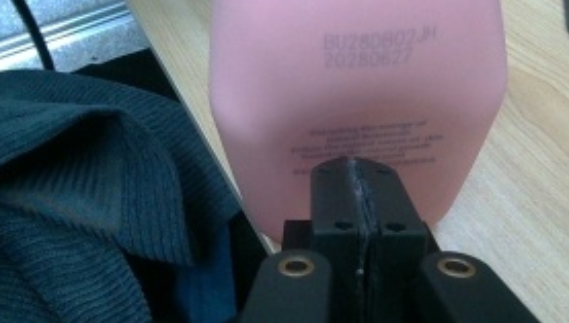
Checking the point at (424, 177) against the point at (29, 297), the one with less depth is the point at (424, 177).
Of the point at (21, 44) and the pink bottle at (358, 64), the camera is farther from the point at (21, 44).
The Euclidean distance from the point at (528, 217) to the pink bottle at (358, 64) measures 3.7in.
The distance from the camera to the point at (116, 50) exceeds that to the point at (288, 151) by 41.1in.
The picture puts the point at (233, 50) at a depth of 3.9in.
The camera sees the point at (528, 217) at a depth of 6.0in.
